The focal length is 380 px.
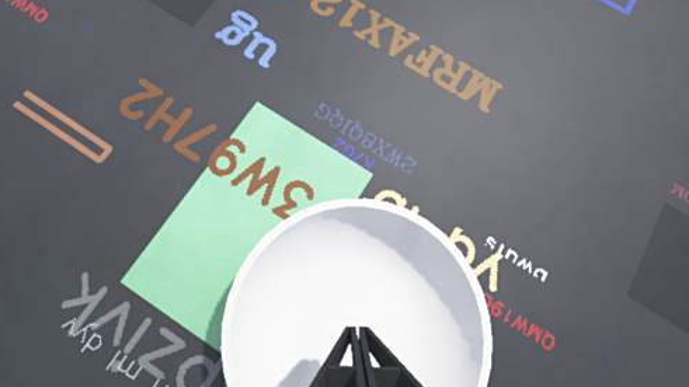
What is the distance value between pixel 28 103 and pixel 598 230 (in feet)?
0.908

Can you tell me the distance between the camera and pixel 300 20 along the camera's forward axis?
0.641ft

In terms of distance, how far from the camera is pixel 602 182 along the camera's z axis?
0.632ft

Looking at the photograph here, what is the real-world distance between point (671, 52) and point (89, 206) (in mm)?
305

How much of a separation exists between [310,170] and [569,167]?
0.415 feet

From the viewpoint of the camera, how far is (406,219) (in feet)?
0.505

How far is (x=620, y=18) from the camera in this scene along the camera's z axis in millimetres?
212

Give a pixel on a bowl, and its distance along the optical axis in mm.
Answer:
(354, 285), 169 mm

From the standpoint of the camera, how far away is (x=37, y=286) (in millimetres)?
161

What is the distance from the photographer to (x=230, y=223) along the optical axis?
17.3 cm

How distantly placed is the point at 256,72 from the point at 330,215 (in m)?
0.086

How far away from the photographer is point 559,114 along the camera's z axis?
0.198 metres

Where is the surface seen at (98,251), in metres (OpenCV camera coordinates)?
(-0.108, 0.025, 0.165)

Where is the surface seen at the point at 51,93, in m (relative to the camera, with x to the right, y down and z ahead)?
(-0.141, -0.048, 0.176)

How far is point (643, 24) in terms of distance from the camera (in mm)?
213
